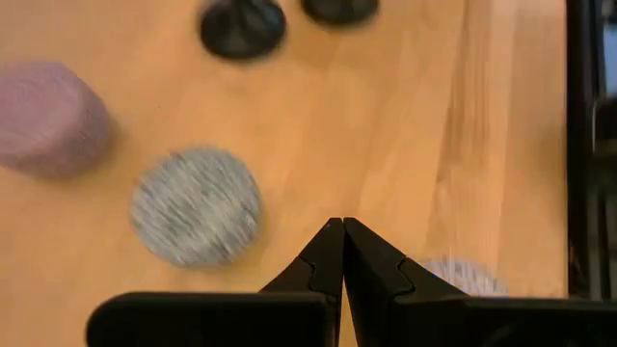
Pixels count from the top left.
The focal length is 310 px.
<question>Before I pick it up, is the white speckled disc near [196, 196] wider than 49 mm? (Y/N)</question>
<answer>Y</answer>
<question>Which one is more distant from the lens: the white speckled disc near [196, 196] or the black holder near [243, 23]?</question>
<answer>The black holder</answer>
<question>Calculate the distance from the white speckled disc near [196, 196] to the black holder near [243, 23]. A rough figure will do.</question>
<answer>Roughly 144 mm</answer>
